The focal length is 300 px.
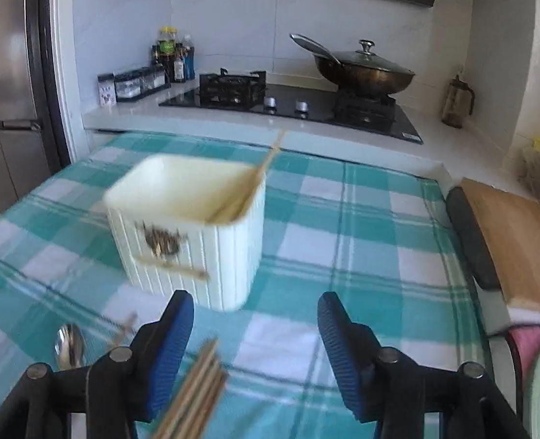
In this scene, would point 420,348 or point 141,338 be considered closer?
point 141,338

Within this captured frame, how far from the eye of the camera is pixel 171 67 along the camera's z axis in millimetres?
1062

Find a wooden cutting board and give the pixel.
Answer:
[521, 241]

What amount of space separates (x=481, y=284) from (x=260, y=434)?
33.0 centimetres

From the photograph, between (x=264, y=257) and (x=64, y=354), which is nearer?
(x=64, y=354)

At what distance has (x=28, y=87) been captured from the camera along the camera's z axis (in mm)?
689

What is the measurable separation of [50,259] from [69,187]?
0.742ft

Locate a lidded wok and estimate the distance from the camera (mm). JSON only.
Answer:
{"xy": [364, 70], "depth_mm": 690}

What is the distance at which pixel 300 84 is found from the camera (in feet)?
3.646

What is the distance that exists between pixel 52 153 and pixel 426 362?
1.136m

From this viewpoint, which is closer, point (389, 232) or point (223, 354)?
point (223, 354)

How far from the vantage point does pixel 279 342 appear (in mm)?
303

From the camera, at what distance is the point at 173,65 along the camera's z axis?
1.064 metres

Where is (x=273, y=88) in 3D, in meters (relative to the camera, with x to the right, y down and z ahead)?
(0.018, -0.477, 1.020)

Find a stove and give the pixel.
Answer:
(297, 101)

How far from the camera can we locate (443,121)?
0.918 metres

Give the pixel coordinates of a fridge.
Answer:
(1, 36)

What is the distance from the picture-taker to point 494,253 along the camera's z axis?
0.329m

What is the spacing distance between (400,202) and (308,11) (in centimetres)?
86.9

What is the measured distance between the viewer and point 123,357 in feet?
0.226

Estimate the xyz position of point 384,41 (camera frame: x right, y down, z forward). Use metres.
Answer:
(0.449, -0.676, 0.937)
